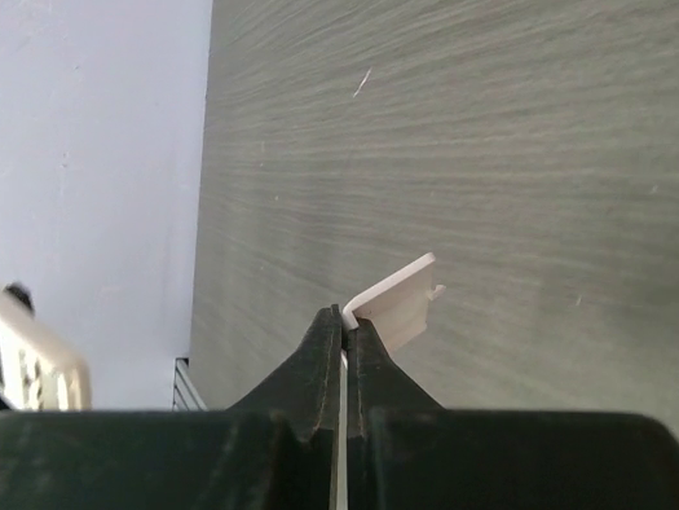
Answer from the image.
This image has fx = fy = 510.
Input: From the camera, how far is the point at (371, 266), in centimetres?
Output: 32.4
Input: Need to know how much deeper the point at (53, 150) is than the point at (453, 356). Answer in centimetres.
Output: 42.4
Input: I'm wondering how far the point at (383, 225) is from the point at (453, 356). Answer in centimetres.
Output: 9.6
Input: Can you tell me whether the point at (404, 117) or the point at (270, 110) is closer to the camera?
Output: point at (404, 117)
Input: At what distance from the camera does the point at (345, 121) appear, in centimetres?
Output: 36.0
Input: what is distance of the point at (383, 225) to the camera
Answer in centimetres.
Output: 31.5
